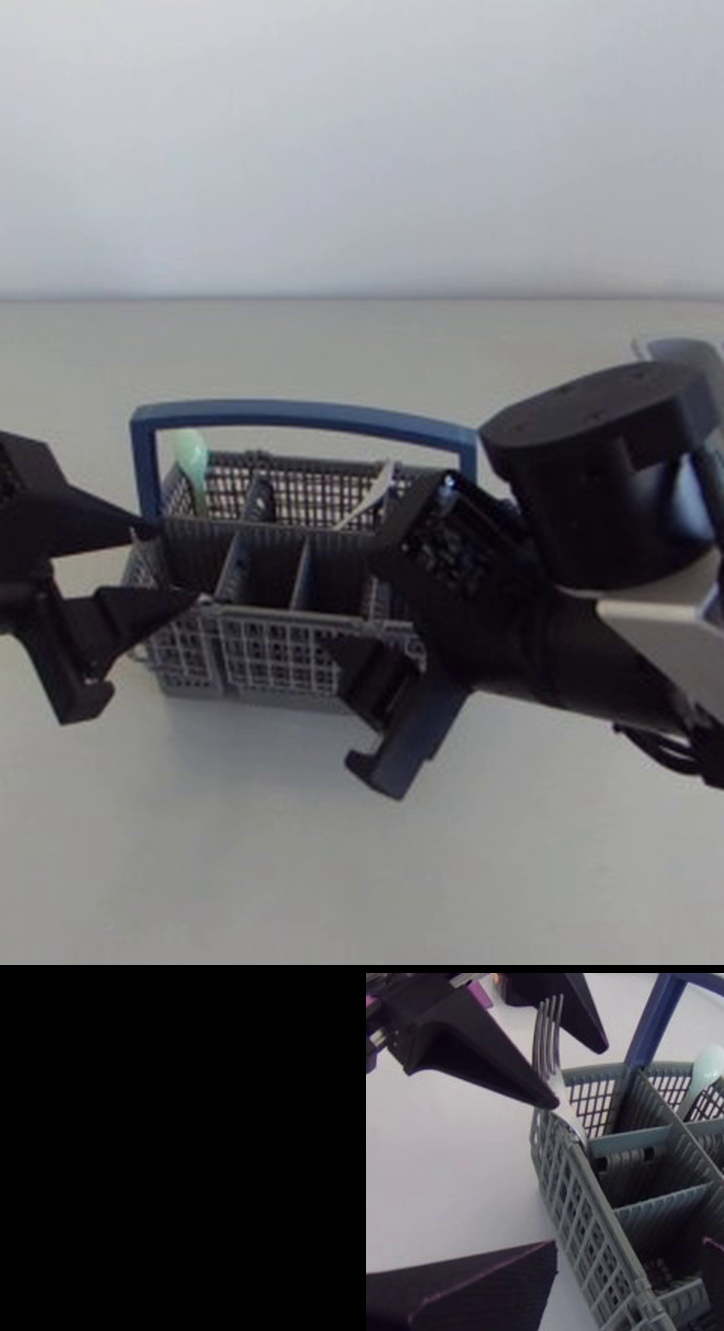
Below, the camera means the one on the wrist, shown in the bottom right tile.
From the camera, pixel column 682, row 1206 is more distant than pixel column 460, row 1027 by 5.0 centimeters.
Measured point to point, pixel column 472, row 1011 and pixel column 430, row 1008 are 2.0 centimeters apart.
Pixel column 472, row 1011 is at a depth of 14.4 centimeters.
